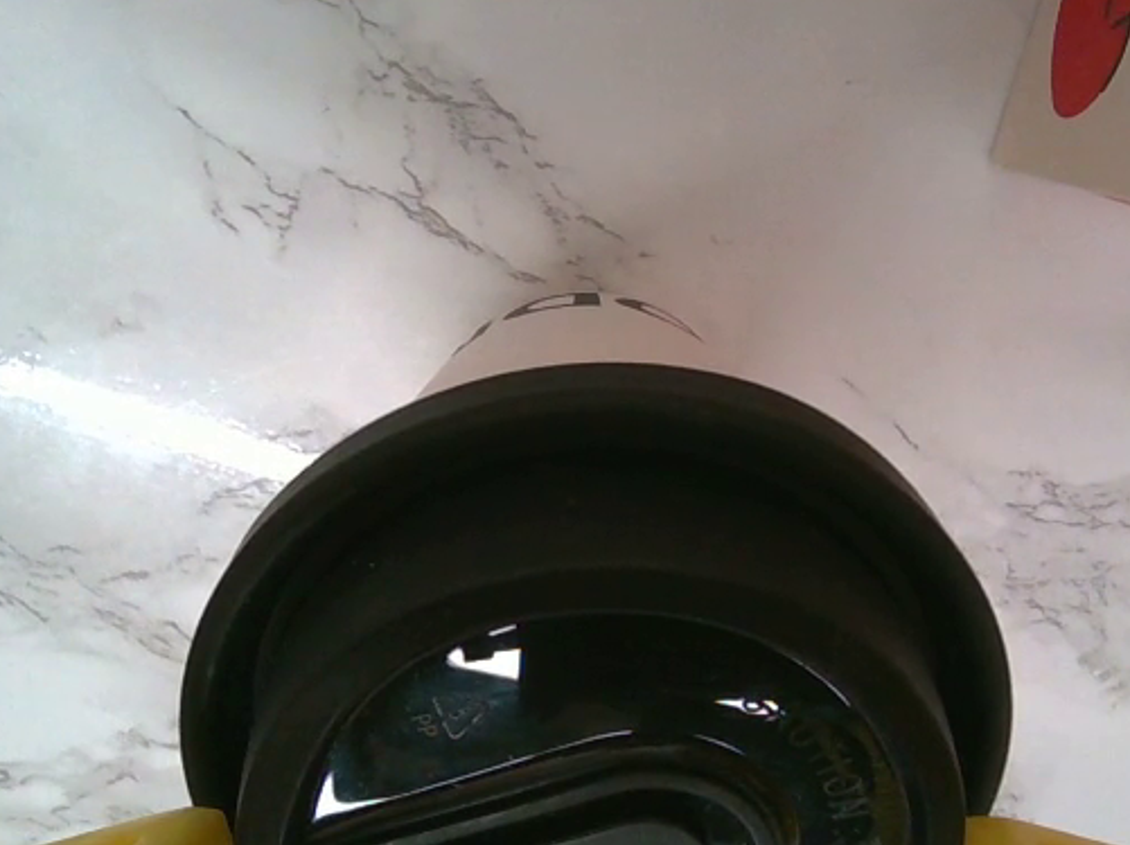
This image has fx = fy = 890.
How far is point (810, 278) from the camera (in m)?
0.18
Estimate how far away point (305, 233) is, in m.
0.18
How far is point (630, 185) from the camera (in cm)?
17.4
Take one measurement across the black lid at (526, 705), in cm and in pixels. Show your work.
Real size ~ 8.5 cm
Opposite edges: (183, 705), (1007, 705)
Size in the image = 1007 - 183 = 824 px
